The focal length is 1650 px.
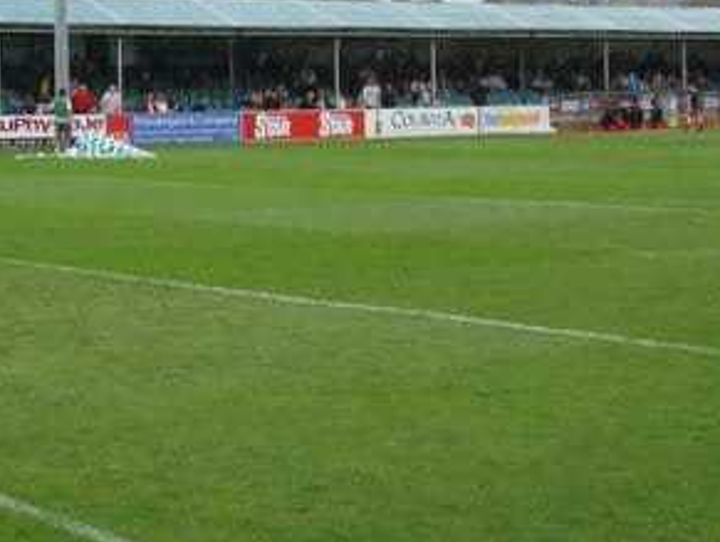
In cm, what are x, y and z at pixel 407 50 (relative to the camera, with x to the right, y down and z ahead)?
(184, -862, 6482)

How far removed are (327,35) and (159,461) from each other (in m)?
50.9

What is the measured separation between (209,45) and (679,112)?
17.4 m

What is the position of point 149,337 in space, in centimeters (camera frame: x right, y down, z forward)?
(-146, 47, 1146)

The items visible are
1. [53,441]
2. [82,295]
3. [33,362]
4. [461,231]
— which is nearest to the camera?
[53,441]

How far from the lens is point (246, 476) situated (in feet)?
24.7

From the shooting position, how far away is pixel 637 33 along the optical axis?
6487 cm

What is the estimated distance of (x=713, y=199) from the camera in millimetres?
24297

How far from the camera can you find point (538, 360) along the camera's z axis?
1063 centimetres

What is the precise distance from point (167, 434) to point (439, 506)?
1.86 m

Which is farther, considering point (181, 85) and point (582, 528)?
point (181, 85)

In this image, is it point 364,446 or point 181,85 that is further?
point 181,85

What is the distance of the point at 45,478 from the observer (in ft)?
24.3

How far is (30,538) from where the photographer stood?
21.2 feet

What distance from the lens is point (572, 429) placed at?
28.2ft

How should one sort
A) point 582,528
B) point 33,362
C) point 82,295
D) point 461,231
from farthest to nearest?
point 461,231 → point 82,295 → point 33,362 → point 582,528

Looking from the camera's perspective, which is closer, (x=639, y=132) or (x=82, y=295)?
(x=82, y=295)

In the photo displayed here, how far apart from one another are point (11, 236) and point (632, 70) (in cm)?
5528

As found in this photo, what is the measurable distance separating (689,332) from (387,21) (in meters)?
47.3

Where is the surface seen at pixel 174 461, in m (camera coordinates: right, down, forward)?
(-0.87, 0.90, 7.78)

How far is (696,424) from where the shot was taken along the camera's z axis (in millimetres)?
8737

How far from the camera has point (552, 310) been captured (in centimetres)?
1292

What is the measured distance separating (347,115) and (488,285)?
125 ft
